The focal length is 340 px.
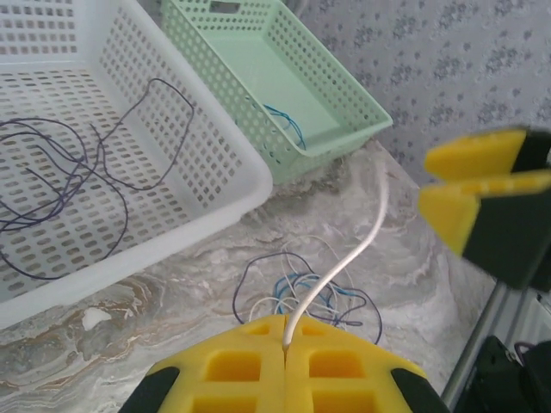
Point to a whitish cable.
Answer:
(366,242)

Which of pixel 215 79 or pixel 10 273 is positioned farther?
pixel 215 79

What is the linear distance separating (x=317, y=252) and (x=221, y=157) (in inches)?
7.15

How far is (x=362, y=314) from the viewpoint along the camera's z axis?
42.2 centimetres

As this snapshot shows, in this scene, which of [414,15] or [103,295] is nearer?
[103,295]

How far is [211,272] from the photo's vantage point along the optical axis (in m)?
0.361

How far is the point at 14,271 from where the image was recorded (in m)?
0.274

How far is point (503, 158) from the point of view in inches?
8.93

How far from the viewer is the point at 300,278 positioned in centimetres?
40.9

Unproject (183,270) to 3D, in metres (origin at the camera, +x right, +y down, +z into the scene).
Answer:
(-0.099, 0.065, 0.347)

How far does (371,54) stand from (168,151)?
517 millimetres

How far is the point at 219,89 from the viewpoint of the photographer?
47.1 centimetres

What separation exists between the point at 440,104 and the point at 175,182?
531mm

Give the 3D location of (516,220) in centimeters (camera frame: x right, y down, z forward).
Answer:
(11.2, 0.6, 15.8)

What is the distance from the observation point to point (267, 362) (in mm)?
66

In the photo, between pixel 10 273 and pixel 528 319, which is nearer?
pixel 10 273

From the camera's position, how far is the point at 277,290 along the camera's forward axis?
0.385 meters

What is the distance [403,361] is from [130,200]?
34.4 cm
